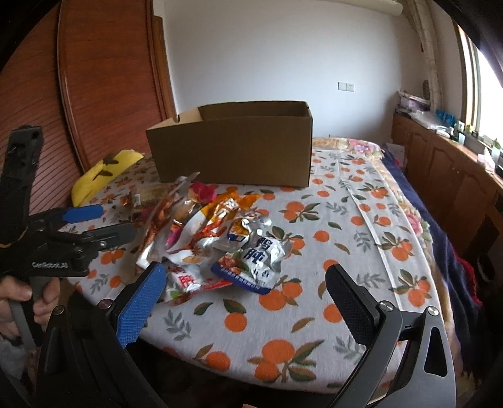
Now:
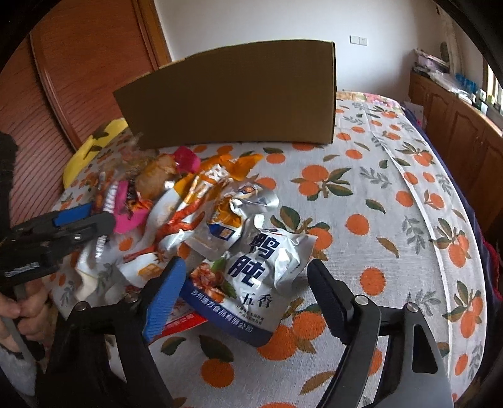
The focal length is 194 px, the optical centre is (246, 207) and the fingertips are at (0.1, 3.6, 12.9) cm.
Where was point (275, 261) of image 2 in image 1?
[270, 251]
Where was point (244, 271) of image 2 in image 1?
[253, 256]
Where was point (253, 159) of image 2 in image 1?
[255, 197]
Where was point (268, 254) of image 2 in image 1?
[266, 247]
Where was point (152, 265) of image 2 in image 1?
[191, 257]
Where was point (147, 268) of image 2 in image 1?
[187, 258]
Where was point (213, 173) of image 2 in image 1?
[228, 204]
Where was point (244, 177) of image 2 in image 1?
[249, 207]
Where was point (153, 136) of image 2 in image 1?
[174, 173]
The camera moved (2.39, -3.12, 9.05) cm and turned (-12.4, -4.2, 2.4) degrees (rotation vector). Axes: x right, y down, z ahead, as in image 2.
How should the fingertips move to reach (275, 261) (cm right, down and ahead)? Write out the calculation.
Match in image 1: (270, 251)
Lens distortion: small
Without the rotation = (270, 251) rotated by (12.4, 4.2, -2.4) degrees = (285, 207)
Disparity in y = 207 - 261 = -54 px
Pixels from centre = 207 - 207 = 0 px
Depth = (focal length · move down - pixels from centre · move ahead) / disparity = (194 · (-3.12) - 0 · 9.05) / (-54) = (-605.28 - 0) / (-54) = -605.28 / (-54) = 11.2 cm
Right of the camera = (x - centre x) · depth / focal length = (275 - 246) · 11.2 / 194 = 1.7 cm
Down from the camera = (y - centre y) · depth / focal length = (261 - 207) · 11.2 / 194 = 3.1 cm
From the fingertips = (right, down, depth) - fingertips = (1.7, 3.1, 11.2) - (0.1, 3.6, 12.9) = (1.6, -0.5, -1.7) cm
If I closed now, would that point be between the fingertips? yes
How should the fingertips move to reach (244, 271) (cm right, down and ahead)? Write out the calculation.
Match in image 1: (253, 256)
Lens distortion: small
Without the rotation = (253, 256) rotated by (12.4, 4.2, -2.4) degrees = (268, 213)
Disparity in y = 213 - 271 = -58 px
Pixels from centre = 213 - 207 = 6 px
Depth = (focal length · move down - pixels from centre · move ahead) / disparity = (194 · (-3.12) - 6 · 9.05) / (-58) = (-605.28 - 54.3) / (-58) = -659.58 / (-58) = 11.4 cm
Right of the camera = (x - centre x) · depth / focal length = (244 - 246) · 11.4 / 194 = -0.1 cm
Down from the camera = (y - centre y) · depth / focal length = (271 - 207) · 11.4 / 194 = 3.8 cm
From the fingertips = (right, down, depth) - fingertips = (-0.1, 3.8, 11.4) - (0.1, 3.6, 12.9) = (-0.2, 0.2, -1.5) cm
If I closed now, would that point be between the fingertips? yes
